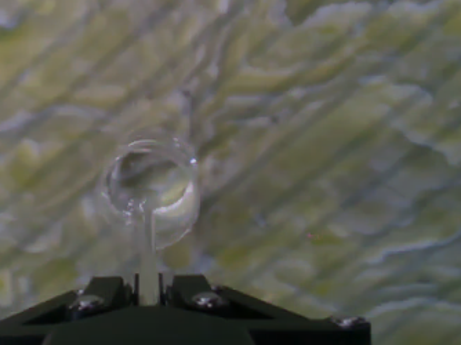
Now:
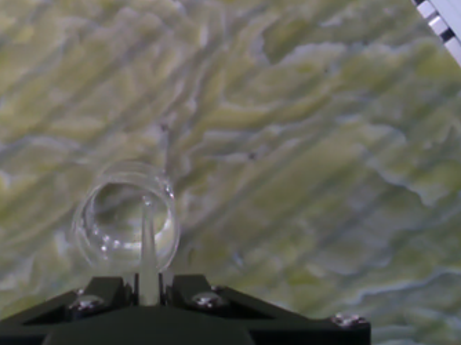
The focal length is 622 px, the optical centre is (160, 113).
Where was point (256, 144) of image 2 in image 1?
[278, 107]
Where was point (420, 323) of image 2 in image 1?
[442, 281]
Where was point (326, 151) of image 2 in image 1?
[350, 112]
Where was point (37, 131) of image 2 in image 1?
[63, 101]
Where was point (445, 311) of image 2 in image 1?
out of view
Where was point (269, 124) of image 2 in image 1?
[292, 88]
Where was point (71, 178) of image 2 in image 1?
[97, 145]
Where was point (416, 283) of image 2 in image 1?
[442, 242]
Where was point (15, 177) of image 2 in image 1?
[43, 145]
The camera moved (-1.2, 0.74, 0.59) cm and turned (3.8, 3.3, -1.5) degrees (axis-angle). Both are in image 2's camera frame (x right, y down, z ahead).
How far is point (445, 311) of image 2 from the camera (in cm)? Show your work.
Match in image 1: out of view, so can't triangulate
Depth by eye ≈ 55.7 cm
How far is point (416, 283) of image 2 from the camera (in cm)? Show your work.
Match in image 1: (442, 242)
Lens distortion: small
Without the rotation = (442, 242) rotated by (-3.8, -3.3, 1.5) degrees = (400, 289)
Disparity in x = 400 − 416 = -16 px
Pixels from centre = 400 − 160 = 240 px
Depth = (focal length × move right − pixels from centre × move ahead) / disparity = (622 × (-1.2) − 240 × 0.59) / (-16) = (-746.4 − 141.6) / (-16) = -888 / (-16) = 55.5 cm
